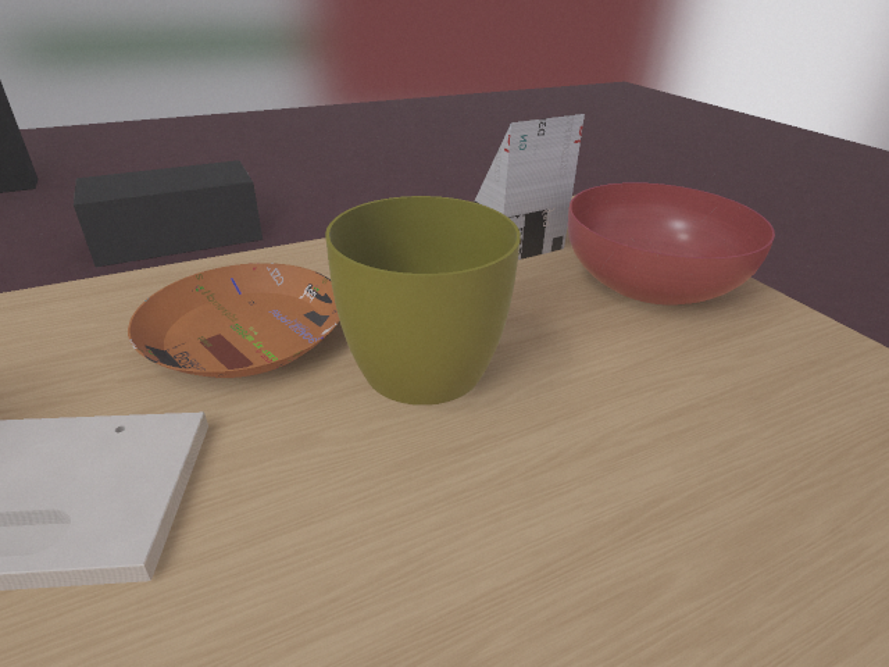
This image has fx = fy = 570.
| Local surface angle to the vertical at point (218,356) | 90° |
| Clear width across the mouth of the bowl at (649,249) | 14.8 cm |
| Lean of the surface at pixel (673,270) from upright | 5° |
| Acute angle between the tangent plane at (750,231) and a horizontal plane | 82° |
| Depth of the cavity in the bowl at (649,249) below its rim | 5.4 cm |
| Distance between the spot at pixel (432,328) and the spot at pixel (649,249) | 30.0 cm |
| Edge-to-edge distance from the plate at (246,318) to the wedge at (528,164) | 14.7 cm |
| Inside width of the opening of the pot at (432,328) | 10.3 cm |
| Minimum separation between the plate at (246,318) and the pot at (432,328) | 1.5 cm |
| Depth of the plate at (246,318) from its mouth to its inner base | 1.7 cm |
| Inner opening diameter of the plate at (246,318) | 13.6 cm |
